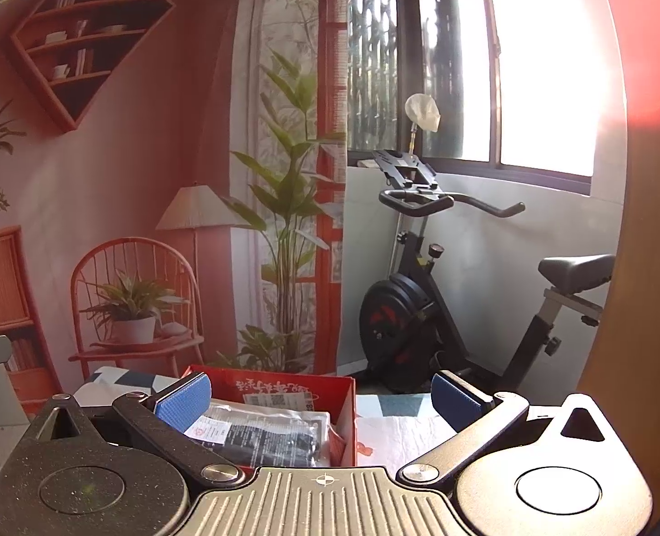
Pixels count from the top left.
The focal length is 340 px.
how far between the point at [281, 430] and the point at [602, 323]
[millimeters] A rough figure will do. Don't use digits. Five hundred twenty-eight millimetres
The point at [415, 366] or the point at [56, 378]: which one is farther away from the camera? The point at [415, 366]
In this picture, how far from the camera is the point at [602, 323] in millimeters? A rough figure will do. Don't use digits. Three hundred eighty-eight millimetres
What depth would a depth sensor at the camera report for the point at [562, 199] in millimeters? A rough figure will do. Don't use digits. Nine hundred fifteen millimetres
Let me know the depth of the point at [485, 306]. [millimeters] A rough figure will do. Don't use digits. One thousand two hundred sixty-nine millimetres
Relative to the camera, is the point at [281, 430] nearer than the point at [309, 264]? Yes
